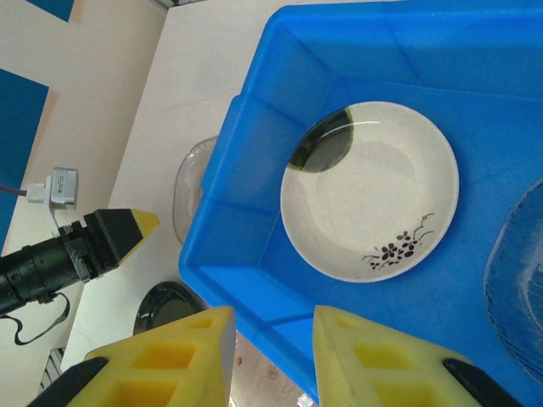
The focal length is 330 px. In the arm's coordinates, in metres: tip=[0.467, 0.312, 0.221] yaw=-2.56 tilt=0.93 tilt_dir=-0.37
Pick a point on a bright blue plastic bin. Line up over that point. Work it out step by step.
Bright blue plastic bin: pixel (461, 63)
Where the gripper would land: (437, 301)
Offset right in the picture ≈ 0.041 m
Offset up in the picture ≈ 0.152 m
Picture right, in the arm's axes = (cos(yaw), sin(yaw)) = (cos(-2.56), sin(-2.56)) = (-0.836, -0.549)
Picture up, in the arm's axes = (-sin(yaw), cos(yaw)) = (0.549, -0.836)
Move = offset right × picture right + offset up × picture up = 0.041 × (-0.836, -0.549) + 0.152 × (0.549, -0.836) = (0.049, -0.150) m
New position = tip + move = (0.467, 0.312) + (0.049, -0.150) = (0.516, 0.162) m
Distance to move = √(0.049² + (-0.150)²) = 0.158 m
Lined up before the move (within 0.02 m)? 0.158 ≥ 0.02, so no
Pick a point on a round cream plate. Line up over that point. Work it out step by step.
Round cream plate: pixel (370, 184)
Where the gripper would land: (437, 301)
Offset right in the picture ≈ -0.041 m
Offset up in the picture ≈ 0.095 m
Picture right, in the arm's axes = (cos(yaw), sin(yaw)) = (cos(-2.56), sin(-2.56)) = (-0.836, -0.549)
Picture up, in the arm's axes = (-sin(yaw), cos(yaw)) = (0.549, -0.836)
Move = offset right × picture right + offset up × picture up = -0.041 × (-0.836, -0.549) + 0.095 × (0.549, -0.836) = (0.086, -0.057) m
New position = tip + move = (0.467, 0.312) + (0.086, -0.057) = (0.553, 0.255) m
Distance to move = √(0.086² + (-0.057)²) = 0.103 m
Lined up before the move (within 0.02 m)? 0.103 ≥ 0.02, so no
